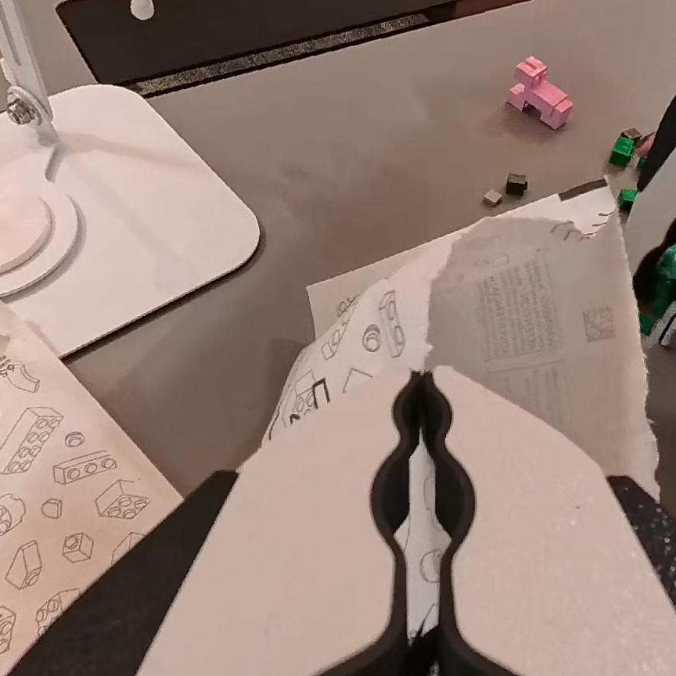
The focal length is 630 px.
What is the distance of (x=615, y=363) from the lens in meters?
0.131

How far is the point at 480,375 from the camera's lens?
0.139 m

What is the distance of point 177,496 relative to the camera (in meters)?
0.255

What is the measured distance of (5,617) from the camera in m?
0.230

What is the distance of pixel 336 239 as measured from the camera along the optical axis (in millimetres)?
346

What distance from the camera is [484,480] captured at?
0.297ft

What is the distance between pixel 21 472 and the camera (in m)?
0.263

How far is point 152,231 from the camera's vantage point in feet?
1.128

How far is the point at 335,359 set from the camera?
153mm
